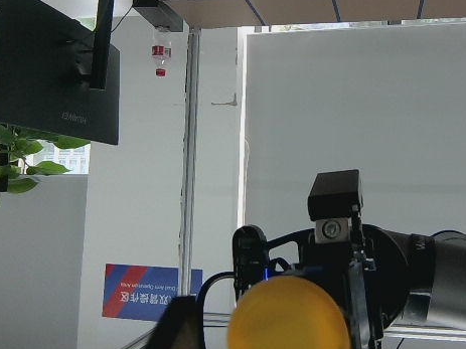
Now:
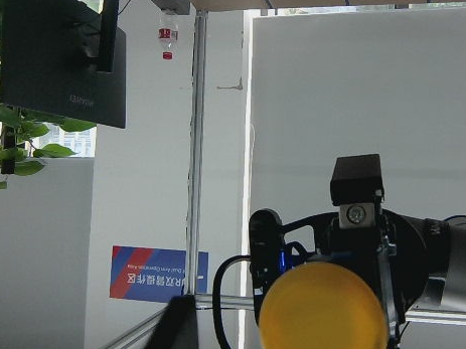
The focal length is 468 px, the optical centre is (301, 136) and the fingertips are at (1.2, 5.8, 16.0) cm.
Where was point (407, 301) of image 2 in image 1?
[387, 316]
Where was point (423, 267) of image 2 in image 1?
[404, 282]
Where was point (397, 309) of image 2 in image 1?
[372, 324]
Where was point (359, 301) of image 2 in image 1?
[322, 315]
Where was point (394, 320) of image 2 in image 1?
[367, 334]
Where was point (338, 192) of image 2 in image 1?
[315, 208]
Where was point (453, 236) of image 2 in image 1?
[438, 251]
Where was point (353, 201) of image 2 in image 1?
[329, 216]
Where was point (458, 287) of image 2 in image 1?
[442, 302]
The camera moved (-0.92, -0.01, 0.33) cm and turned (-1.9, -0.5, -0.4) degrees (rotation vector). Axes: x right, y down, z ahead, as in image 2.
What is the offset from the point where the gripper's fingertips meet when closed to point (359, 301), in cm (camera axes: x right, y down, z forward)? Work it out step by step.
Same point in image 1: (322, 315)
Lens distortion: small
Corrected for the turn = (322, 315) rotated by (1.9, 0.5, 0.4) degrees = (325, 298)
Parallax in x = 325 − 359 = -34 px
Pixels from centre = 325 − 301 = 24 px
Depth = (focal length × move right − pixels from centre × move ahead) / parallax = (468 × (-0.92) − 24 × 0.33) / (-34) = (-430.56 − 7.92) / (-34) = -438.48 / (-34) = 12.9 cm
Right of the camera = (x − centre x) × depth / focal length = (359 − 301) × 12.9 / 468 = 1.6 cm
Down from the camera = (y − centre y) × depth / focal length = (301 − 136) × 12.9 / 468 = 4.5 cm
Offset = (right, down, depth) − fingertips = (1.6, 4.5, 12.9) − (1.2, 5.8, 16.0) = (0.4, -1.3, -3.1) cm
Between the fingers? maybe
